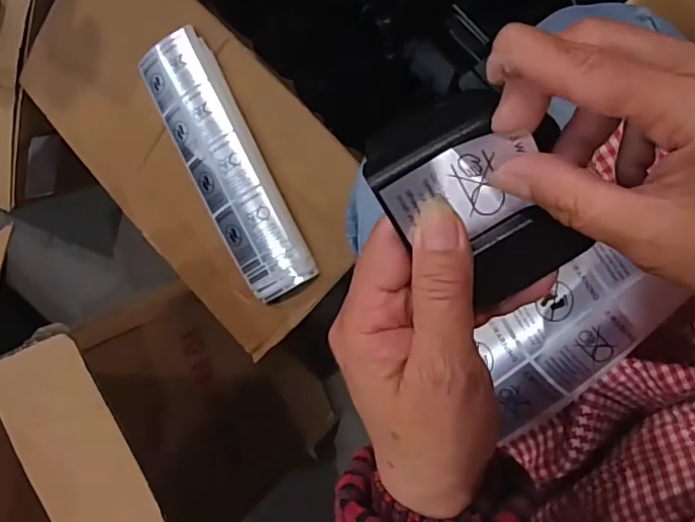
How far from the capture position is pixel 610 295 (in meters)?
0.325

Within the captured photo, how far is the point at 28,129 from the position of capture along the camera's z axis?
76.3 centimetres

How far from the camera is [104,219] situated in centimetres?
108.8

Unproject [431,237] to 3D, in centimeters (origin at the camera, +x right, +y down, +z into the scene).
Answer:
(3.0, -0.9, 22.4)

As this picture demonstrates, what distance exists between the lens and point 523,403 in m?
0.361

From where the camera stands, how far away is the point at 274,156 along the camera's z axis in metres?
0.600

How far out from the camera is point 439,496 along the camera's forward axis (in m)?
0.229

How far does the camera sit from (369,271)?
0.232 meters

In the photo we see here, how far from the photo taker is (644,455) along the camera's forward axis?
32.4 cm

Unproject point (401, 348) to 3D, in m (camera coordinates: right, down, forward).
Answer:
(0.020, 0.032, 0.227)

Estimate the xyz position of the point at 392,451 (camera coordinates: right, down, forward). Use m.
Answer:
(0.017, 0.072, 0.226)

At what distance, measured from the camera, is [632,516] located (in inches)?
11.97
